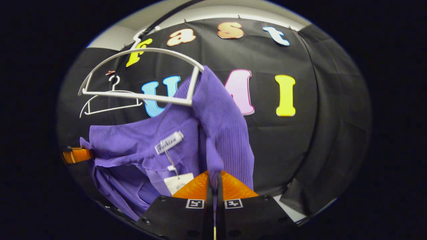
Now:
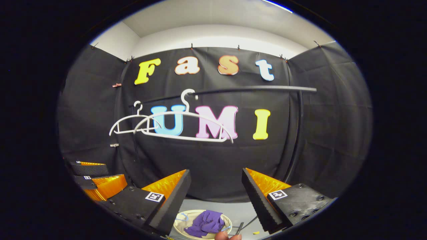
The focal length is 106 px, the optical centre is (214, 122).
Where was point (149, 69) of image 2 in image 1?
[140, 49]
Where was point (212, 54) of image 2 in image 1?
[209, 23]
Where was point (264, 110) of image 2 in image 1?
[287, 76]
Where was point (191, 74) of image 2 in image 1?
[186, 42]
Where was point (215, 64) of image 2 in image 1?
[213, 31]
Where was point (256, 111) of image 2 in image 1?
[276, 77]
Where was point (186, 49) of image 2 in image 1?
[179, 24]
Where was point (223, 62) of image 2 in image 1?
[223, 28]
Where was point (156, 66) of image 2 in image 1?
[147, 45]
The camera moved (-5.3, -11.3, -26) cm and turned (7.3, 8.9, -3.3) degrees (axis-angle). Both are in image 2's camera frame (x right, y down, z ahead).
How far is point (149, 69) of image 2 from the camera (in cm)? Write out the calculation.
In image 1: (140, 49)
Lens distortion: too large to triangulate
Depth by eye ~ 80.8 cm
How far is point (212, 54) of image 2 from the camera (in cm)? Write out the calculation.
In image 1: (209, 23)
Lens distortion: too large to triangulate
Depth by eye ~ 86.3 cm
